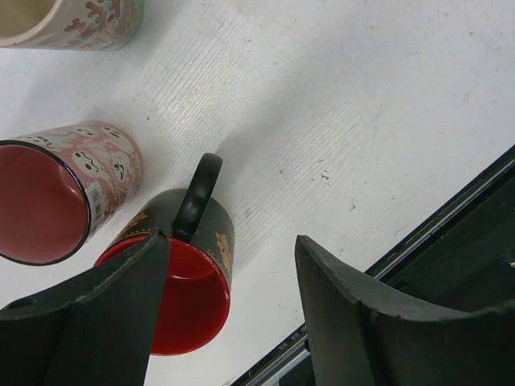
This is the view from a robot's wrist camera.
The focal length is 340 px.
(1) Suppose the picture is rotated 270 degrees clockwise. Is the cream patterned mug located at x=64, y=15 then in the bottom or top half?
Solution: bottom
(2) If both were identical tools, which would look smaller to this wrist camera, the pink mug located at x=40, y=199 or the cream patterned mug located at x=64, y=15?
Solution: the pink mug
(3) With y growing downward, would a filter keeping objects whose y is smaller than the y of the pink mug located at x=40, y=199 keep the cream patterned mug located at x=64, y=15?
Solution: yes
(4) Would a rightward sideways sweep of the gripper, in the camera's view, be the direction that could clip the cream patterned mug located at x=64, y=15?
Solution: no
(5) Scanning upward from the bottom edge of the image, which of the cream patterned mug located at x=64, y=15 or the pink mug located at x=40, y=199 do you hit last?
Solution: the cream patterned mug
